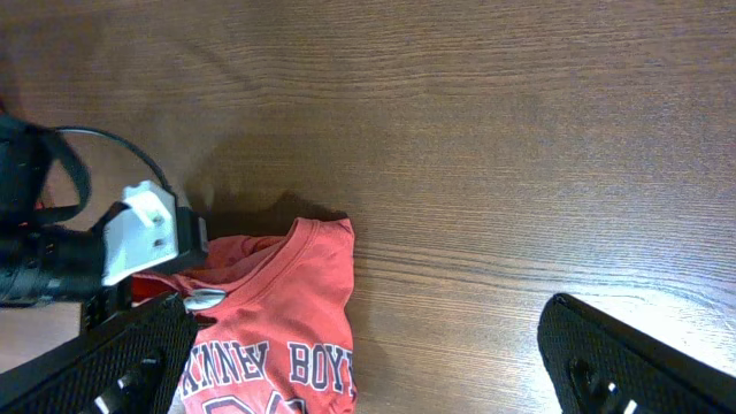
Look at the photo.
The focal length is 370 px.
- Sideways and up-down adjustment to point the claw at the red t-shirt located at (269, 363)? Roughly is fine.
- Left 89 millimeters, down 206 millimeters.
- Going 90 millimeters along the direction the fingers point: short of the red t-shirt still? Write 1 for yes and 0 for no.
- 1
